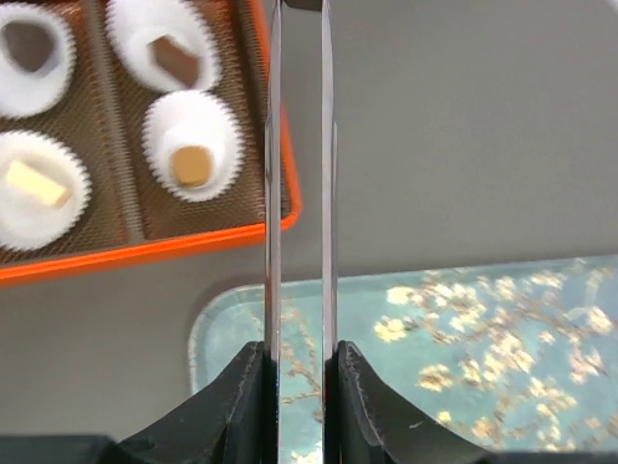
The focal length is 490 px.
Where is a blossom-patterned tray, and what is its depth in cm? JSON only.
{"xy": [519, 353], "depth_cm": 41.6}
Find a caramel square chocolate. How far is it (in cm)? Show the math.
Pixel: (170, 57)
Endpoints: (151, 42), (197, 76)
Size in pixels = sqrt((197 - 151)^2 + (76 - 42)^2) = 57 px
Actual size: about 3.9 cm
Distance = focal length * actual size / size in pixels = 490 * 3.9 / 57 = 33.5 cm
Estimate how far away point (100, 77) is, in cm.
31.2
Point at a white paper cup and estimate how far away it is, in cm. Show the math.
Pixel: (189, 117)
Endpoints: (193, 91), (193, 200)
Size in pixels = 200 - 91 = 109 px
Actual size: about 7.7 cm
Distance = focal length * actual size / size in pixels = 490 * 7.7 / 109 = 34.6 cm
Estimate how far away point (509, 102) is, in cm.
44.4
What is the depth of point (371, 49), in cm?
41.2
